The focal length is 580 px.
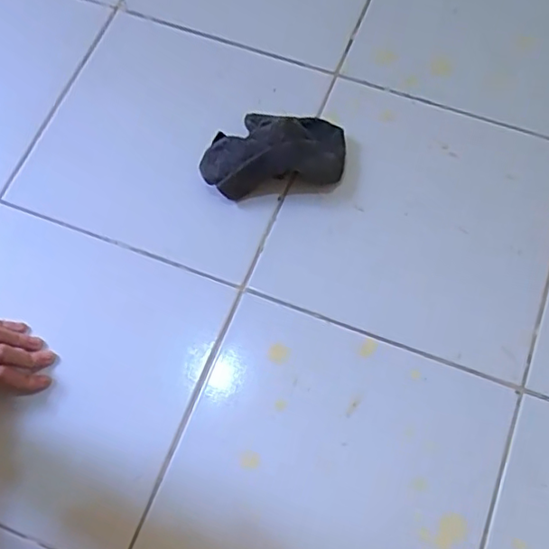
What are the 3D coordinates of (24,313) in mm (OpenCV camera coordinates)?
(-266, 42, 622)

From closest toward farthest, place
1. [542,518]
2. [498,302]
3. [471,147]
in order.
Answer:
[542,518] < [498,302] < [471,147]

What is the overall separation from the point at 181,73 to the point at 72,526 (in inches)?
21.41

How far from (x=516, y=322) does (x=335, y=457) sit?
0.23 meters

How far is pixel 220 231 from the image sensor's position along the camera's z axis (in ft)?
2.12

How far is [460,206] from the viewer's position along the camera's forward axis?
25.42 inches

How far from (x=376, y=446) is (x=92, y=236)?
375 millimetres

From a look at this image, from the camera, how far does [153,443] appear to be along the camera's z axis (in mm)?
561

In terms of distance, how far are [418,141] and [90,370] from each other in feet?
1.45

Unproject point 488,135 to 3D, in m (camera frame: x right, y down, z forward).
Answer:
(0.244, -0.158, 0.670)

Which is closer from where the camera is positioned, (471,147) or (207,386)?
(207,386)

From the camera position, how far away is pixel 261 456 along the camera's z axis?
1.804 ft

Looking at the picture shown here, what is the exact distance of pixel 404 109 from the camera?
0.69m

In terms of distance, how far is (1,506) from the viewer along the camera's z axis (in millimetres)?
539

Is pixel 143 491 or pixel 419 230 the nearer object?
pixel 143 491

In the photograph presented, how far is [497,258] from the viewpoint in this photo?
621 mm

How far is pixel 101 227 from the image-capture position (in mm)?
648

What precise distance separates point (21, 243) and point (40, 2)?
35.4 cm

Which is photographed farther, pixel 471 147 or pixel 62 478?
pixel 471 147

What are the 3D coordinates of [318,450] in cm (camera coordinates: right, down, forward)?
(4.2, 16.8, 54.9)

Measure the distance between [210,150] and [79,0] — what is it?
12.52 inches

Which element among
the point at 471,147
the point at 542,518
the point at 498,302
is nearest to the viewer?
the point at 542,518

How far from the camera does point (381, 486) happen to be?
0.53m
